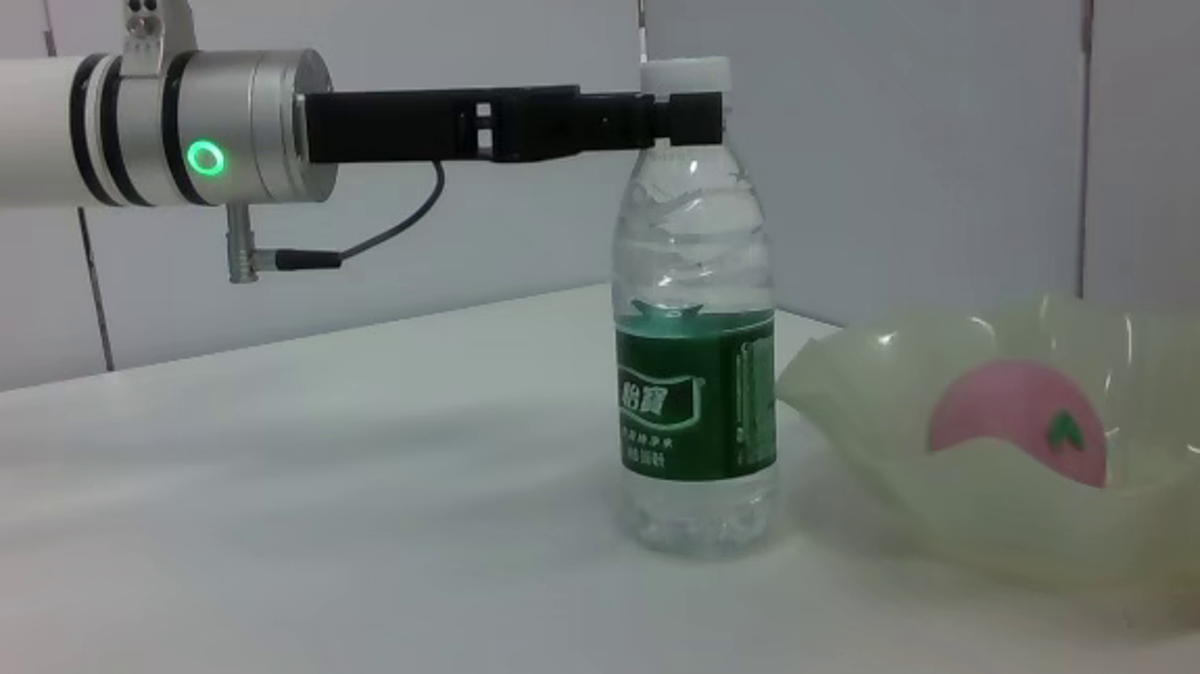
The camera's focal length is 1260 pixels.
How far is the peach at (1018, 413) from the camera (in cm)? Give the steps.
True size ≈ 6.1 cm
Opposite edges: (942, 397), (1105, 433)
Size in pixels = sqrt((1105 - 942)^2 + (433 - 397)^2) = 167 px
Distance = focal length * true size / size in pixels = 1260 * 6.1 / 167 = 46.0 cm
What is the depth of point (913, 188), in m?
0.70
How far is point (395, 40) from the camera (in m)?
0.86
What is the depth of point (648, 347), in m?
0.45
